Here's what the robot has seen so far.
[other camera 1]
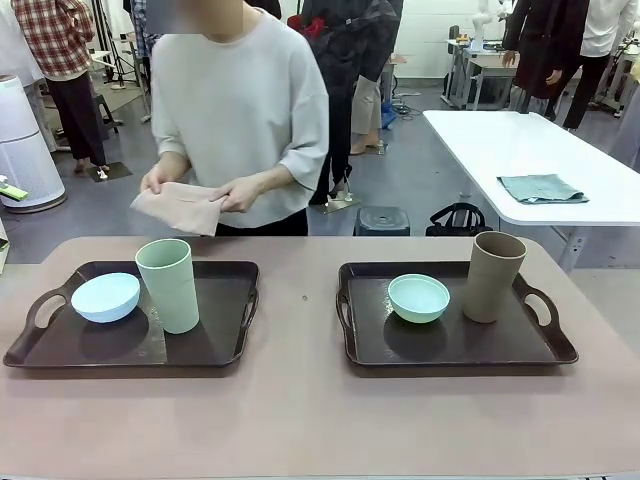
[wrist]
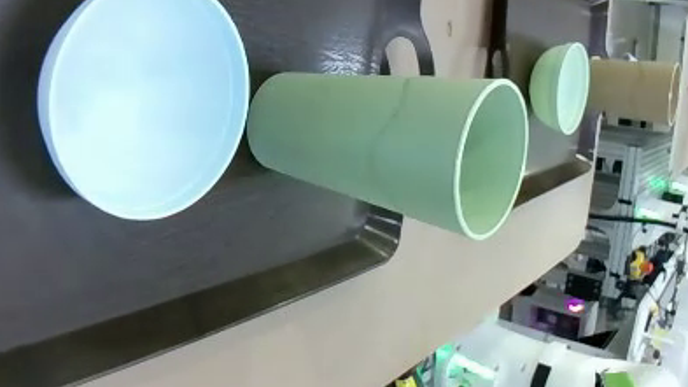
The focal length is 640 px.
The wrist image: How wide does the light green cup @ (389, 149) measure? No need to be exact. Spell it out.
three inches
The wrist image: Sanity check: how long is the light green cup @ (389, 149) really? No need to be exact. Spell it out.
seven inches
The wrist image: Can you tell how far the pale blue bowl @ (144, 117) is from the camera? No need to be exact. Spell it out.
twelve inches
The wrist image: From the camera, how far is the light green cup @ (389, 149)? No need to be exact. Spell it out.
thirteen inches
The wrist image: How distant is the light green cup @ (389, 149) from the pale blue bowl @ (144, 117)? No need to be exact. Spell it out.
five inches
